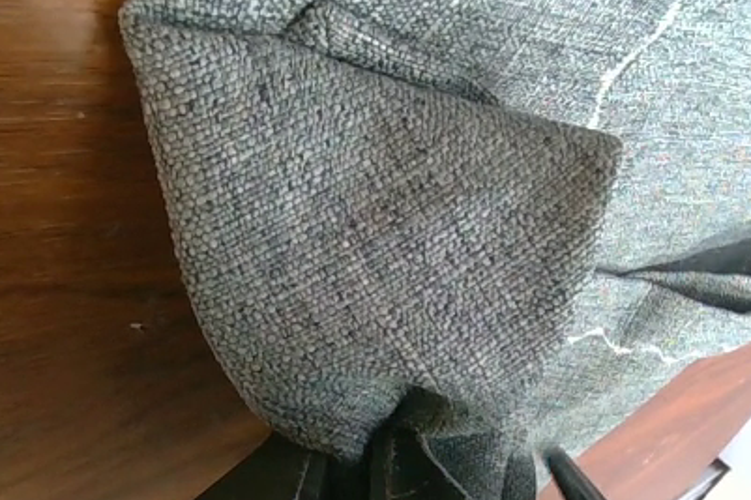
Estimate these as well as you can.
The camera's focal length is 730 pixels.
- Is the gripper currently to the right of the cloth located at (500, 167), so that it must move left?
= no
